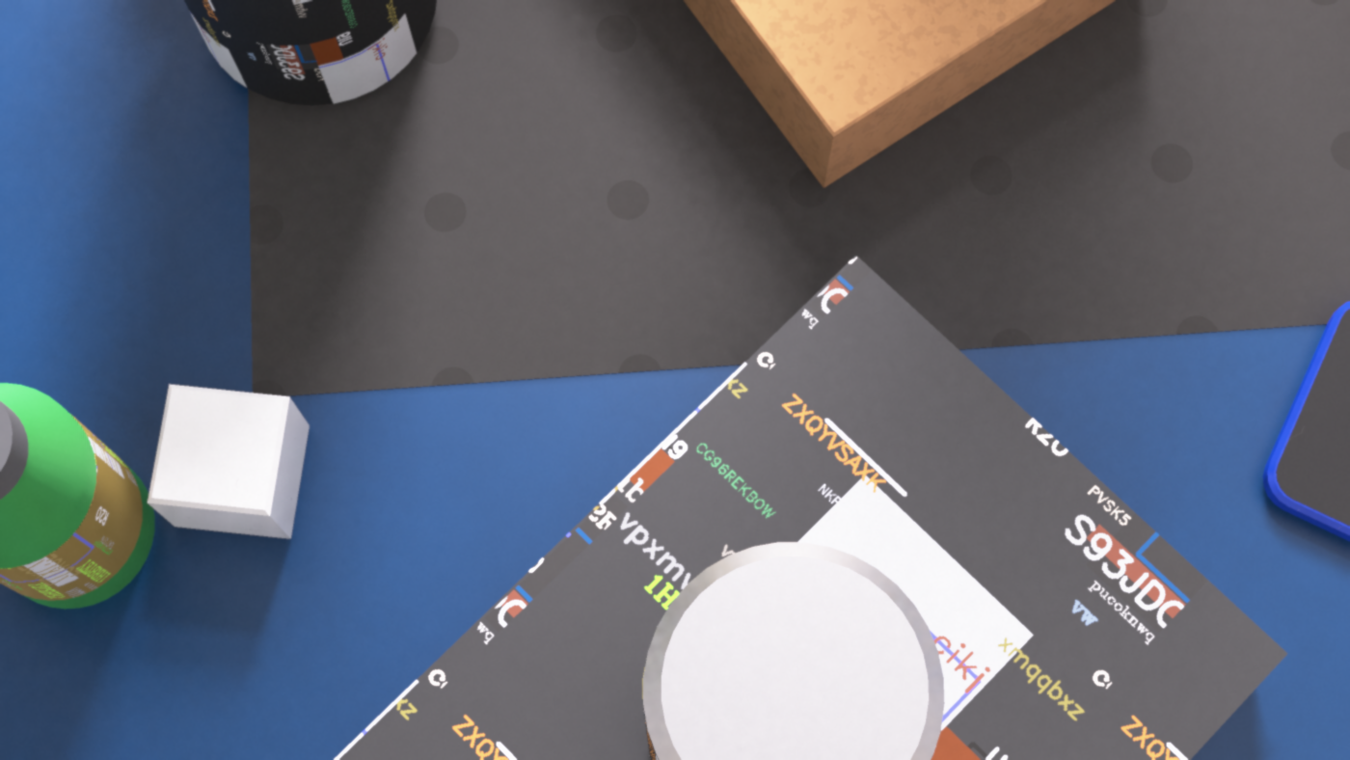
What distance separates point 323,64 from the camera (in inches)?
23.75

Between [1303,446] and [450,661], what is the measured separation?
0.844 feet

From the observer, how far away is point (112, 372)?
24.12 inches

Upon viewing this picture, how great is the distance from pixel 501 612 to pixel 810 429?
102 millimetres

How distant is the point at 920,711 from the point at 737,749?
40 mm

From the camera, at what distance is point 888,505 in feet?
1.882

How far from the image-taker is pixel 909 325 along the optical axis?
0.588 metres

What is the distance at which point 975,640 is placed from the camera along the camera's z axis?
56.3 cm

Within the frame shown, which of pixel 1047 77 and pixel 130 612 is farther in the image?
pixel 1047 77

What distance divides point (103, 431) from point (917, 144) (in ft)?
0.867

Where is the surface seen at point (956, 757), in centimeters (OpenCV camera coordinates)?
(7.7, 10.3, 55.4)

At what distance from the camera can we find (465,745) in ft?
1.821

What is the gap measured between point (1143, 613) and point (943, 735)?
0.066 metres

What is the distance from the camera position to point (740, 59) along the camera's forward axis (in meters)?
0.627

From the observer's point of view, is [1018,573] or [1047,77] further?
[1047,77]

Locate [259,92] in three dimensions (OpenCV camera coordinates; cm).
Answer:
(-12.9, -9.0, 62.9)

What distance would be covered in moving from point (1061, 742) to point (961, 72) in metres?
0.201

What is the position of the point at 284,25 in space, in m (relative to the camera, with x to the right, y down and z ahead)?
(-0.111, -0.101, 0.576)

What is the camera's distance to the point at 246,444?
22.47 inches

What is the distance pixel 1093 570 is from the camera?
1.865 feet
